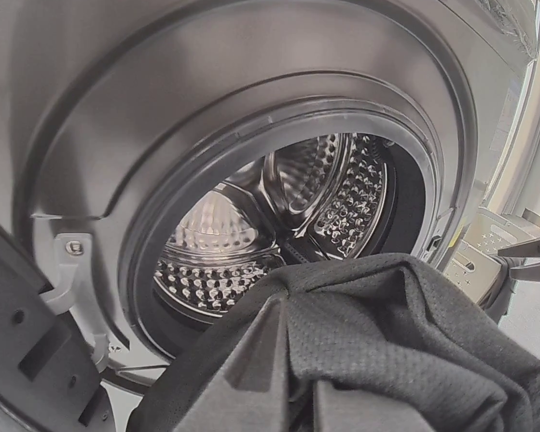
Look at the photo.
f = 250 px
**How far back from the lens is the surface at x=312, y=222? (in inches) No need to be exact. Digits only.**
24

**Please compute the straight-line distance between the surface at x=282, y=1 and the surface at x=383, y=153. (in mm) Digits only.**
202

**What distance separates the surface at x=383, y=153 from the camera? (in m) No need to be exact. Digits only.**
0.25

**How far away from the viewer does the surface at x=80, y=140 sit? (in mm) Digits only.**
104

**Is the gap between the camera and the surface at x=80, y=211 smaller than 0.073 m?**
no

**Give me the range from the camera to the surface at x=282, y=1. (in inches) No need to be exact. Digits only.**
4

